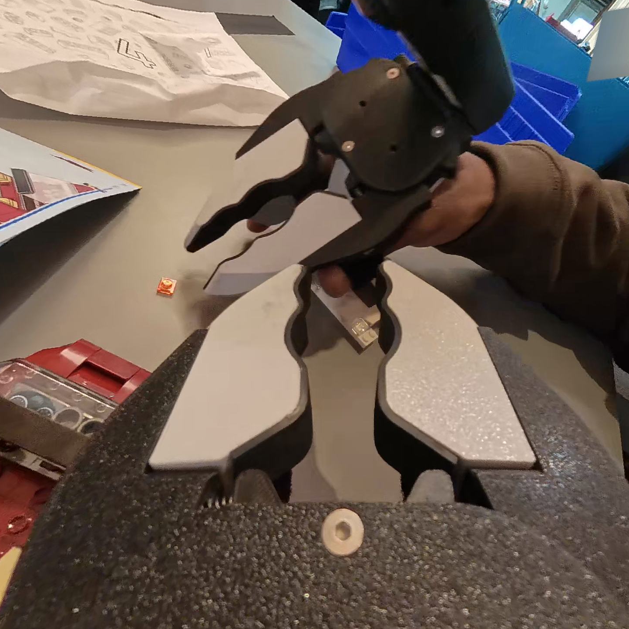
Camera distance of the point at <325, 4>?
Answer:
Roughly 71.4 inches from the viewpoint.
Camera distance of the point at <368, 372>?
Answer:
Roughly 8.7 inches from the viewpoint.
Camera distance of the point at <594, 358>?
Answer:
Roughly 12.7 inches from the viewpoint.
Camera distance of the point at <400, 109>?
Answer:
Roughly 6.2 inches from the viewpoint.
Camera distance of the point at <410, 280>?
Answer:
Roughly 4.4 inches from the viewpoint.
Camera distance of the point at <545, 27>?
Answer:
Roughly 26.1 inches from the viewpoint.
